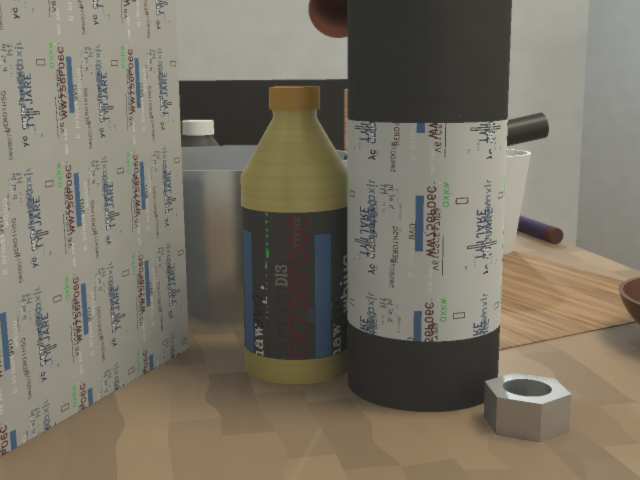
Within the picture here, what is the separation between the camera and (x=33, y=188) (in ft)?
1.359

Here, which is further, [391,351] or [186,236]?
[186,236]

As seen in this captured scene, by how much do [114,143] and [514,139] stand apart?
0.360 m

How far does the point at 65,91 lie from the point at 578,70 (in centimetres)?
338.4

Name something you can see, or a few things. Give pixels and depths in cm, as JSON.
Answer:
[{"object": "nut", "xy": [525, 410], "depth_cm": 41.9}, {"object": "bottle", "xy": [295, 247], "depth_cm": 48.0}]

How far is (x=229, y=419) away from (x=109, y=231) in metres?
0.125

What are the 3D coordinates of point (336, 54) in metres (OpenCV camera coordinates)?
(0.072, -0.812, 3.683)

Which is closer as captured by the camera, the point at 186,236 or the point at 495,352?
the point at 495,352

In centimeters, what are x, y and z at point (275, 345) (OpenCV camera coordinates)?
(-2.6, 6.2, 49.4)

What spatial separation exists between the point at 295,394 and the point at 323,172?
0.128 metres

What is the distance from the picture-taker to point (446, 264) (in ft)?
1.440

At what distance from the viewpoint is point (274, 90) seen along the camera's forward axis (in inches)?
19.11

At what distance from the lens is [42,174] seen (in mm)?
420

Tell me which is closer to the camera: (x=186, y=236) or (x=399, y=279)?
(x=399, y=279)

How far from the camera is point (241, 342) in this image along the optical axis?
577 millimetres

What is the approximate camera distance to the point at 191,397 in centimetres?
48.0

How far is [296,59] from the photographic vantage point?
3.717 meters

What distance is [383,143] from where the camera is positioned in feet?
1.426
